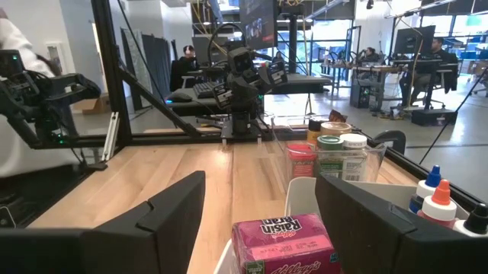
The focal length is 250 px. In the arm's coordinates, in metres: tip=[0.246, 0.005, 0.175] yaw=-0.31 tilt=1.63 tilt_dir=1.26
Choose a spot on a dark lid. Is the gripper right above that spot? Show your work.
Dark lid: at (476, 221)
Where the gripper would land: below the picture
Error right in the picture ≈ 0.219 m
Error up in the picture ≈ 0.110 m
Picture right, in the arm's axes = (cos(yaw), sin(yaw)) = (cos(-0.31), sin(-0.31)) = (0.952, -0.305)
Picture up, in the arm's axes = (-sin(yaw), cos(yaw)) = (0.305, 0.952)
Move = error right × picture right + error up × picture up = 0.219 × (0.952, -0.305) + 0.110 × (0.305, 0.952) = (0.242, 0.038) m
Target = tip + move = (0.246, 0.005) + (0.242, 0.038) = (0.488, 0.043) m
Distance to move = √(0.242² + 0.038²) = 0.245 m
Lined up (within 0.02 m)? 0.245 ≥ 0.02, so no
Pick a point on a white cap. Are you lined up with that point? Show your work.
White cap: at (441, 212)
Where the gripper would land: below the picture
Error right in the picture ≈ 0.190 m
Error up in the picture ≈ 0.119 m
Picture right, in the arm's axes = (cos(yaw), sin(yaw)) = (cos(-0.31), sin(-0.31)) = (0.952, -0.305)
Picture up, in the arm's axes = (-sin(yaw), cos(yaw)) = (0.305, 0.952)
Move = error right × picture right + error up × picture up = 0.190 × (0.952, -0.305) + 0.119 × (0.305, 0.952) = (0.217, 0.055) m
Target = tip + move = (0.246, 0.005) + (0.217, 0.055) = (0.463, 0.060) m
Distance to move = √(0.217² + 0.055²) = 0.224 m
Lined up (within 0.02 m)? 0.224 ≥ 0.02, so no
